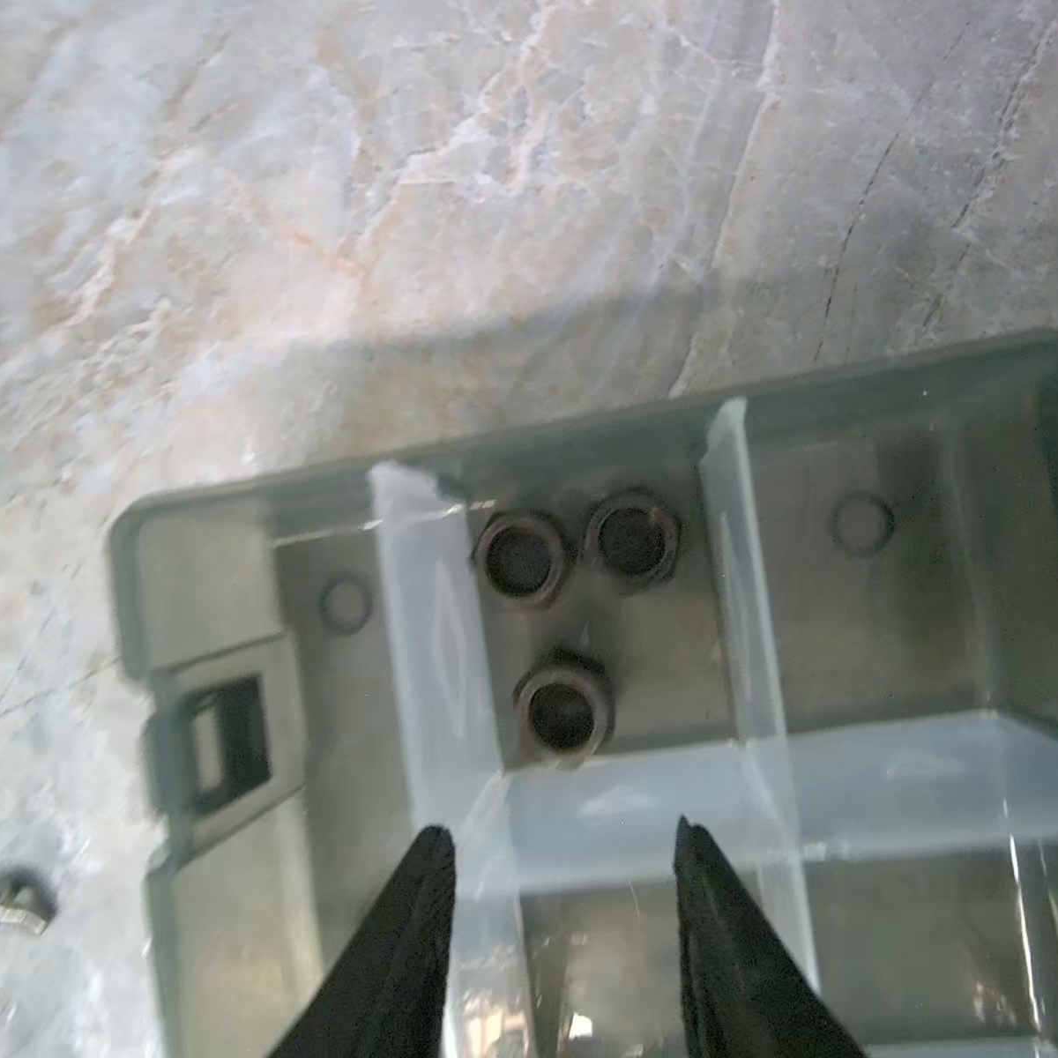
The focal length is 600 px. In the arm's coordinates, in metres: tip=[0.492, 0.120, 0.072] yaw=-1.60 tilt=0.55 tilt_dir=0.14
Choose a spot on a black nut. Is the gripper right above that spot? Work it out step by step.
Black nut: pixel (631, 526)
Where the gripper would land: (565, 761)
Gap right in the picture ≈ 0.016 m
Gap up in the picture ≈ 0.054 m
Picture right, in the arm's axes = (cos(yaw), sin(yaw)) = (cos(-1.60), sin(-1.60)) = (-0.029, -1.000)
Picture up, in the arm's axes = (-sin(yaw), cos(yaw)) = (1.000, -0.029)
Move = gap right · picture right + gap up · picture up = 0.016 · (-0.029, -1.000) + 0.054 · (1.000, -0.029) = (0.054, -0.018) m
Goal = tip + move = (0.492, 0.120) + (0.054, -0.018) = (0.546, 0.102) m
Distance to move = √(0.054² + (-0.018)²) = 0.057 m
Lined up (within 0.02 m)? 0.057 ≥ 0.02, so no
